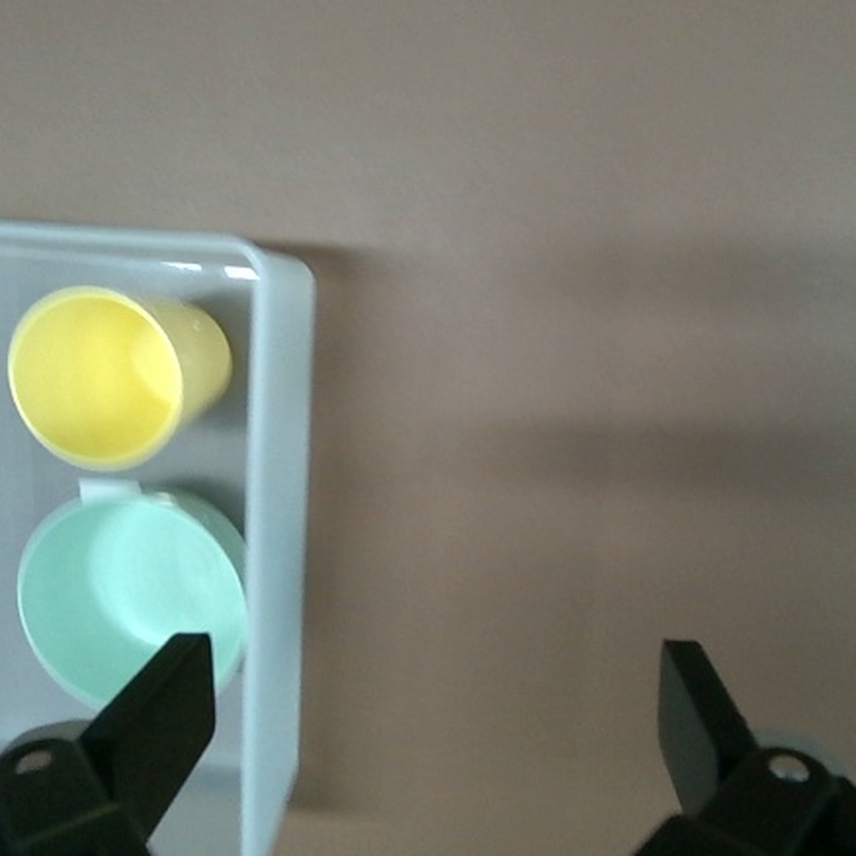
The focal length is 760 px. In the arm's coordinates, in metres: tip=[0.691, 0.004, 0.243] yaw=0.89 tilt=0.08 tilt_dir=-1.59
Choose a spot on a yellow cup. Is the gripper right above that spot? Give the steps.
Yellow cup: at (114, 368)
Spot straight below the gripper: (495, 450)
Gap right in the image ~ -0.188 m
Gap up in the image ~ 0.051 m
Image right, in the arm's axes = (cos(yaw), sin(yaw)) = (cos(0.89), sin(0.89)) = (0.629, 0.777)
Image up, in the arm's axes = (-sin(yaw), cos(yaw)) = (-0.777, 0.629)
Move = gap right * image right + gap up * image up = -0.188 * (0.629, 0.777) + 0.051 * (-0.777, 0.629) = (-0.158, -0.114) m
New position = tip + move = (0.691, 0.004) + (-0.158, -0.114) = (0.533, -0.110) m
Length of the move = sqrt((-0.158)**2 + (-0.114)**2) = 0.195 m
Lined up (within 0.02 m)? 0.195 >= 0.02, so no
